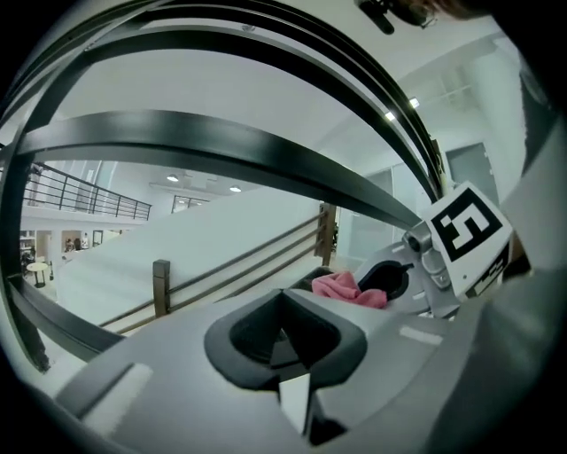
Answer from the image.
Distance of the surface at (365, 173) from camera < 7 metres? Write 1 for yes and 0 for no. 1
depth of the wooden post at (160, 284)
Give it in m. Roughly 0.994 metres.
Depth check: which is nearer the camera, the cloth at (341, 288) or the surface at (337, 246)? The cloth at (341, 288), it seems.
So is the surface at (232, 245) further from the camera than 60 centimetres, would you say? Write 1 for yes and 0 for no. 1
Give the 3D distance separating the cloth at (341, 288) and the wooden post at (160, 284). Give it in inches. It's about 62.6 inches.
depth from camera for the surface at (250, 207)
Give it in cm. Looks like 145.5 centimetres.
